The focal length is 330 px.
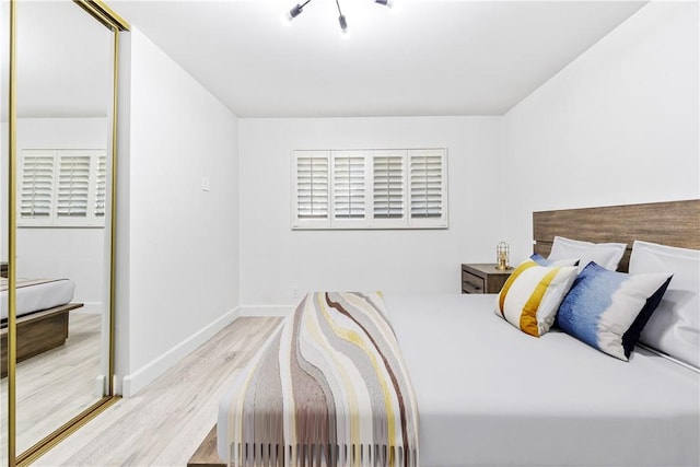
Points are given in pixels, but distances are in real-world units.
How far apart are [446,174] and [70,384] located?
3.93m

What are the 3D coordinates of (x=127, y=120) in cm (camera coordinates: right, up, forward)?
(-153, 77, 227)

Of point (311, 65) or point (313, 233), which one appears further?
point (313, 233)

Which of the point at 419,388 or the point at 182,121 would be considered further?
the point at 182,121

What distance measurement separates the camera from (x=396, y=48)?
2.55 m

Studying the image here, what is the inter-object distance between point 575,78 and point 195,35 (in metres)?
2.98

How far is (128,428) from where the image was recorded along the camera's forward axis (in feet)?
6.20

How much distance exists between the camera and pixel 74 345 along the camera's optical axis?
2.03 metres

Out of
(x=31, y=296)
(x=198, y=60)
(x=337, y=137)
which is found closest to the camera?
(x=31, y=296)

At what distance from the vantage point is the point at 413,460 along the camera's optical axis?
3.31 ft

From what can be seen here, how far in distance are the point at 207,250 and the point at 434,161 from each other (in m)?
2.82

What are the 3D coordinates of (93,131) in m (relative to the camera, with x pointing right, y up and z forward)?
(-1.63, 0.65, 2.10)

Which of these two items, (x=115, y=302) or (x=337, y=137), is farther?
(x=337, y=137)

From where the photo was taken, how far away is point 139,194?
2.35 metres

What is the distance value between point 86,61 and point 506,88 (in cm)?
344

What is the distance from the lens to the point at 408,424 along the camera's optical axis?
39.9 inches

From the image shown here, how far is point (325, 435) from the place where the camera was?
3.34 ft

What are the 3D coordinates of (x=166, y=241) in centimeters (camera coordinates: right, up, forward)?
(-149, -6, 269)

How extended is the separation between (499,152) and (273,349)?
149 inches

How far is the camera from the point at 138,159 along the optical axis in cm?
234

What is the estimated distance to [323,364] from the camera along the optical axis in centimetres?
126

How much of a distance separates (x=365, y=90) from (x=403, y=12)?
3.82 feet

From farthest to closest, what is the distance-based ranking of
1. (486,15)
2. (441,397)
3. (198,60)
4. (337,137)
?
(337,137), (198,60), (486,15), (441,397)
